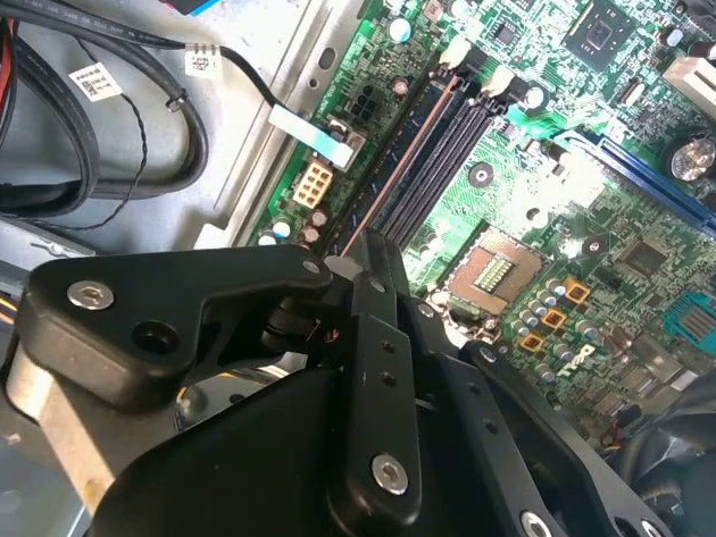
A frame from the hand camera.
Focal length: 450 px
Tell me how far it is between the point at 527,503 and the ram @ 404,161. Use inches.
Best guess: 4.9 inches.
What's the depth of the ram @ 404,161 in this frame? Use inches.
Looks like 6.6 inches.
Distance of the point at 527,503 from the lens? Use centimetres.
6.7 centimetres, roughly.
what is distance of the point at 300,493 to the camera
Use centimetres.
About 6.2 centimetres from the camera.
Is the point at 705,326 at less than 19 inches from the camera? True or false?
True
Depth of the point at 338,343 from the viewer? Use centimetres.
The depth is 9.9 centimetres.
